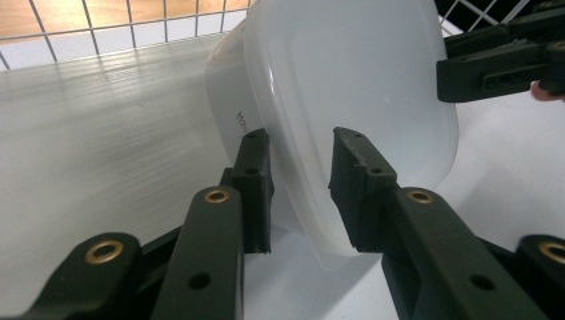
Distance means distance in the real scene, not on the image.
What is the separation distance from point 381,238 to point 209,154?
0.124 m

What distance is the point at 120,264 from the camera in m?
0.053

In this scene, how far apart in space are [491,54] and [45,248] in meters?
0.228

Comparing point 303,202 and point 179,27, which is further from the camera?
point 179,27

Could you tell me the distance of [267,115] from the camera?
11.0 cm

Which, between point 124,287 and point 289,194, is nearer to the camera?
point 124,287

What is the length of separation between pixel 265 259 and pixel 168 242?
0.106 metres

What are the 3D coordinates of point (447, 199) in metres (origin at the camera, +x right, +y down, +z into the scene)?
(0.132, 0.031, 0.232)

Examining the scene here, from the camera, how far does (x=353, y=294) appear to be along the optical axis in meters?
0.167

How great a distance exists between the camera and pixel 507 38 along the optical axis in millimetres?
166

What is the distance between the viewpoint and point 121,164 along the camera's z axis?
0.526 ft

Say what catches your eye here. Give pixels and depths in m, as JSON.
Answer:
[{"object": "white corrugated sheet", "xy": [100, 134], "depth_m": 0.169}, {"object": "container", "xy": [353, 74], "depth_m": 0.137}]

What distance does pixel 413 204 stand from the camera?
69 mm

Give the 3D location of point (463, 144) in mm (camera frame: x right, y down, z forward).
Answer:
(176, -15, 281)

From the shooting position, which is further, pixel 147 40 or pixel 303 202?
pixel 147 40

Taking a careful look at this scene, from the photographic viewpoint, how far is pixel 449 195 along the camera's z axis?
235mm

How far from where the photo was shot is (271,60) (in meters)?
0.107

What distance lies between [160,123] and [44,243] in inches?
3.42
